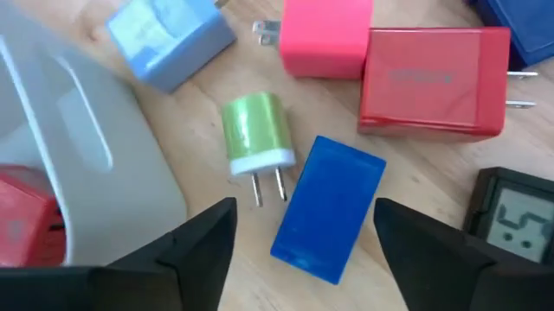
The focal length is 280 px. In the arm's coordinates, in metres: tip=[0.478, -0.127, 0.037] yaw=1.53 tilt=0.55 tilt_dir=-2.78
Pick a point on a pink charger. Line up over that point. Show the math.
Pink charger: at (325, 35)
Going straight down, the gripper lands at: (309, 206)
Offset right in the image ≈ 0.010 m
Offset up in the image ≈ 0.071 m
Image right, in the arm's axes = (cos(yaw), sin(yaw)) = (cos(1.53), sin(1.53)) = (0.041, 0.999)
Image up, in the arm's axes = (-sin(yaw), cos(yaw)) = (-0.999, 0.041)
Move = offset right × image right + offset up × image up = 0.010 × (0.041, 0.999) + 0.071 × (-0.999, 0.041) = (-0.071, 0.013) m
Goal = tip + move = (0.478, -0.127) + (-0.071, 0.013) = (0.407, -0.114) m
Length of the move = √((-0.071)² + 0.013²) = 0.072 m
Lined up before moving (within 0.02 m)? 0.072 ≥ 0.02, so no
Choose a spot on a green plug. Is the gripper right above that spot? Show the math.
Green plug: at (253, 130)
Going straight down, the gripper lands at: (309, 206)
Offset right in the image ≈ -0.022 m
Offset up in the image ≈ 0.033 m
Image right, in the arm's axes = (cos(yaw), sin(yaw)) = (cos(1.53), sin(1.53)) = (0.041, 0.999)
Image up, in the arm's axes = (-sin(yaw), cos(yaw)) = (-0.999, 0.041)
Move = offset right × image right + offset up × image up = -0.022 × (0.041, 0.999) + 0.033 × (-0.999, 0.041) = (-0.034, -0.021) m
Goal = tip + move = (0.478, -0.127) + (-0.034, -0.021) = (0.444, -0.148) m
Length of the move = √((-0.034)² + (-0.021)²) = 0.040 m
Lined up (within 0.02 m)? 0.040 ≥ 0.02, so no
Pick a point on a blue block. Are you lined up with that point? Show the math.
Blue block: at (329, 207)
Going straight down, the gripper lands at: (309, 206)
Offset right in the image ≈ 0.009 m
Offset up in the image ≈ -0.001 m
Image right, in the arm's axes = (cos(yaw), sin(yaw)) = (cos(1.53), sin(1.53)) = (0.041, 0.999)
Image up, in the arm's axes = (-sin(yaw), cos(yaw)) = (-0.999, 0.041)
Move = offset right × image right + offset up × image up = 0.009 × (0.041, 0.999) + (-0.001) × (-0.999, 0.041) = (0.001, 0.009) m
Goal = tip + move = (0.478, -0.127) + (0.001, 0.009) = (0.479, -0.118) m
Length of the move = √(0.001² + 0.009²) = 0.009 m
Lined up (within 0.02 m)? 0.009 < 0.02, so yes
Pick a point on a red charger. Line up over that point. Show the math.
Red charger: at (433, 82)
Going straight down, the gripper lands at: (309, 206)
Offset right in the image ≈ 0.051 m
Offset up in the image ≈ 0.049 m
Image right, in the arm's axes = (cos(yaw), sin(yaw)) = (cos(1.53), sin(1.53)) = (0.041, 0.999)
Image up, in the arm's axes = (-sin(yaw), cos(yaw)) = (-0.999, 0.041)
Move = offset right × image right + offset up × image up = 0.051 × (0.041, 0.999) + 0.049 × (-0.999, 0.041) = (-0.047, 0.053) m
Goal = tip + move = (0.478, -0.127) + (-0.047, 0.053) = (0.431, -0.074) m
Length of the move = √((-0.047)² + 0.053²) = 0.071 m
Lined up before moving (within 0.02 m)? 0.071 ≥ 0.02, so no
